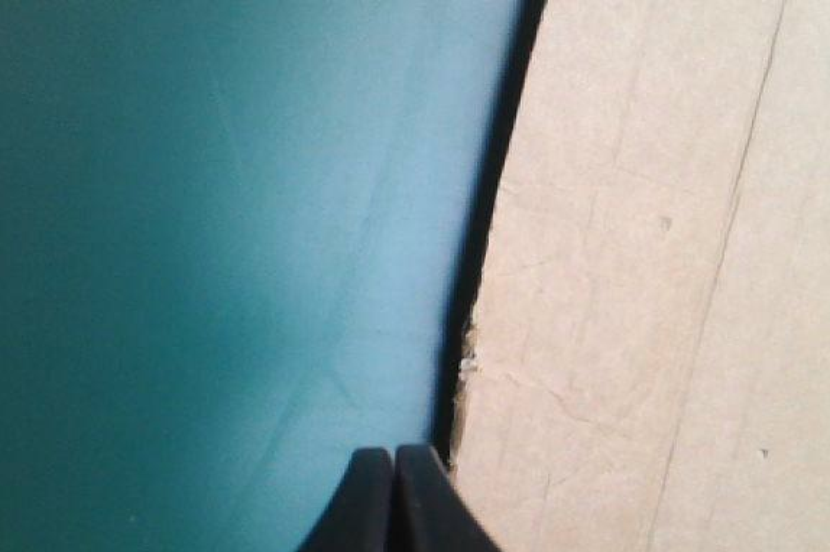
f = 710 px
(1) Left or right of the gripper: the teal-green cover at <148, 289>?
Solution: From what I can see, left.
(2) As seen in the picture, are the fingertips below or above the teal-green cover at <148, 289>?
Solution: In the picture, the fingertips are below the teal-green cover at <148, 289>.
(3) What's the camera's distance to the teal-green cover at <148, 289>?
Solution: Maybe 226 millimeters.
